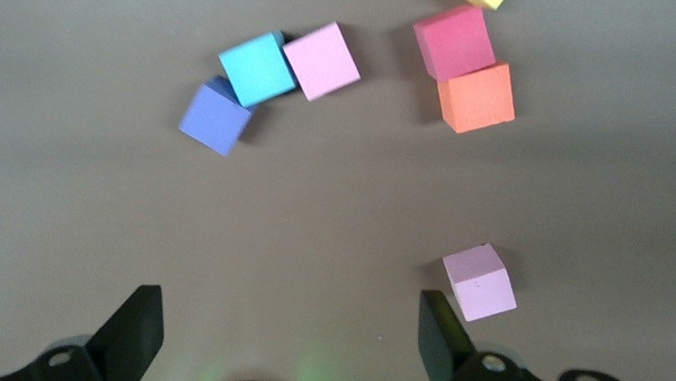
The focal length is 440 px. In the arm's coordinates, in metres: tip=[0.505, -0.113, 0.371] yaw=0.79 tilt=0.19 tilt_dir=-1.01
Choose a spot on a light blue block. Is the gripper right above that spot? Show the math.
Light blue block: at (256, 65)
Going straight down, the gripper lands at: (323, 114)
Offset right in the picture ≈ -0.066 m
Offset up in the picture ≈ 0.064 m
Picture right, in the arm's axes = (cos(yaw), sin(yaw)) = (cos(0.79), sin(0.79)) = (0.704, 0.710)
Picture up, in the arm's axes = (-sin(yaw), cos(yaw)) = (-0.710, 0.704)
Move = offset right × picture right + offset up × picture up = -0.066 × (0.704, 0.710) + 0.064 × (-0.710, 0.704) = (-0.092, -0.002) m
Goal = tip + move = (0.505, -0.113) + (-0.092, -0.002) = (0.413, -0.115) m
Distance to move = √((-0.092)² + (-0.002)²) = 0.092 m
Lined up (within 0.02 m)? 0.092 ≥ 0.02, so no
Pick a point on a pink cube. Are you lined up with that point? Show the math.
Pink cube: at (323, 68)
Going straight down, the gripper lands at: (323, 114)
Offset right in the picture ≈ 0.003 m
Offset up in the picture ≈ 0.061 m
Picture right, in the arm's axes = (cos(yaw), sin(yaw)) = (cos(0.79), sin(0.79)) = (0.704, 0.710)
Picture up, in the arm's axes = (-sin(yaw), cos(yaw)) = (-0.710, 0.704)
Move = offset right × picture right + offset up × picture up = 0.003 × (0.704, 0.710) + 0.061 × (-0.710, 0.704) = (-0.041, 0.045) m
Goal = tip + move = (0.505, -0.113) + (-0.041, 0.045) = (0.464, -0.068) m
Distance to move = √((-0.041)² + 0.045²) = 0.061 m
Lined up (within 0.02 m)? 0.061 ≥ 0.02, so no
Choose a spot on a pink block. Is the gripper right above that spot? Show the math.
Pink block: at (477, 271)
Going straight down, the gripper lands at: (323, 114)
Offset right in the picture ≈ 0.184 m
Offset up in the picture ≈ -0.186 m
Picture right, in the arm's axes = (cos(yaw), sin(yaw)) = (cos(0.79), sin(0.79)) = (0.704, 0.710)
Picture up, in the arm's axes = (-sin(yaw), cos(yaw)) = (-0.710, 0.704)
Move = offset right × picture right + offset up × picture up = 0.184 × (0.704, 0.710) + (-0.186) × (-0.710, 0.704) = (0.262, 0.000) m
Goal = tip + move = (0.505, -0.113) + (0.262, 0.000) = (0.767, -0.113) m
Distance to move = √(0.262² + 0.000²) = 0.262 m
Lined up (within 0.02 m)? 0.262 ≥ 0.02, so no
